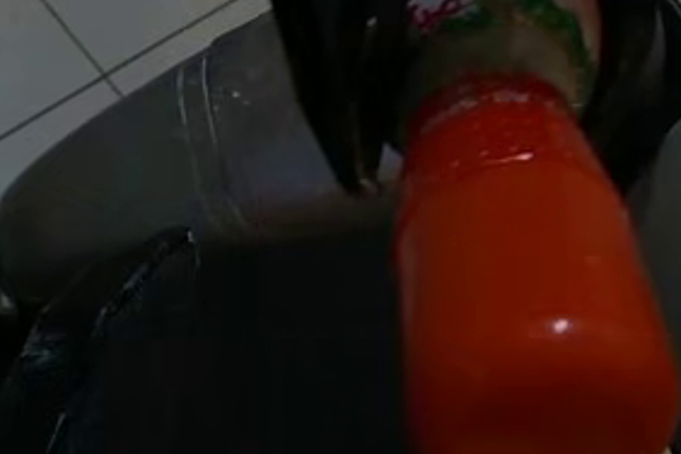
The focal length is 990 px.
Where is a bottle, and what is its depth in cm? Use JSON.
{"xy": [539, 368], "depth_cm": 8.7}
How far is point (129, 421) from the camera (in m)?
0.09
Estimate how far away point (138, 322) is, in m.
0.09
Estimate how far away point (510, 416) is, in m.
0.09
